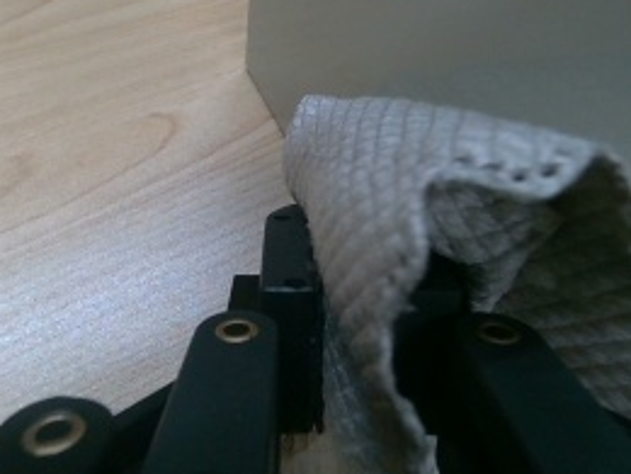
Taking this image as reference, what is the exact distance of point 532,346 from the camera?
0.238 feet

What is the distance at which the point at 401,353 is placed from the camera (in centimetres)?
8.0

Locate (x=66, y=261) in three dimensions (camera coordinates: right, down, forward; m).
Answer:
(-0.063, 0.006, 0.130)

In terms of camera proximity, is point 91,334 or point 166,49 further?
point 166,49

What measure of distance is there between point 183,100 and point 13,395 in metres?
0.092

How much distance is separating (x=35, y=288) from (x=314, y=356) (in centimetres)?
8.0

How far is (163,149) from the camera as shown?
0.149m

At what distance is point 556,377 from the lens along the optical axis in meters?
0.066

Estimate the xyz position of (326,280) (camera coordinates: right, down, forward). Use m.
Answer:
(0.002, 0.007, 0.087)

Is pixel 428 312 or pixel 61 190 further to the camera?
pixel 61 190

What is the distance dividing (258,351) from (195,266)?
0.230 feet

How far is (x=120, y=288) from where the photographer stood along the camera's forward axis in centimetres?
13.0

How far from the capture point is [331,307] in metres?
0.086

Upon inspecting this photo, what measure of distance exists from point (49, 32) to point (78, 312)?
0.094 metres

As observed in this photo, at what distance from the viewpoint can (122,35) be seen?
164 mm

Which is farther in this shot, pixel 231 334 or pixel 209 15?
pixel 209 15

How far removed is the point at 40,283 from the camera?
0.416ft

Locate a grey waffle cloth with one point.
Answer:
(447, 207)
